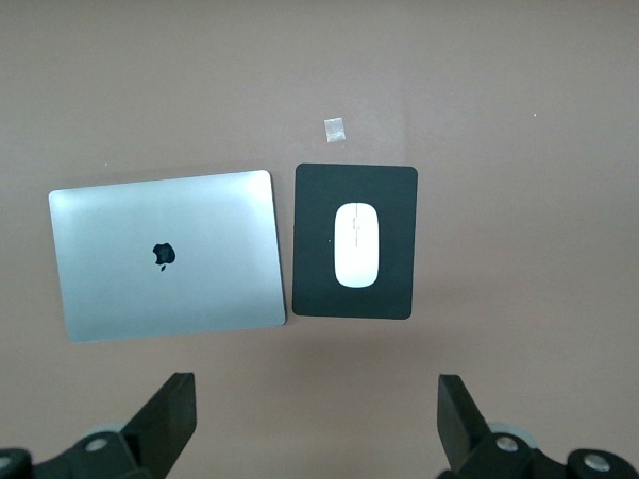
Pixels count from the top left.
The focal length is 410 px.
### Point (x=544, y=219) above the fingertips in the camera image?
yes

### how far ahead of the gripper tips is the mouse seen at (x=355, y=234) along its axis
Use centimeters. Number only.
39.4

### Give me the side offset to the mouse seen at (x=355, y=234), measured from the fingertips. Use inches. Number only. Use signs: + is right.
+1.0

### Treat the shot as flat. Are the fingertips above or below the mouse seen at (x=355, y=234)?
below

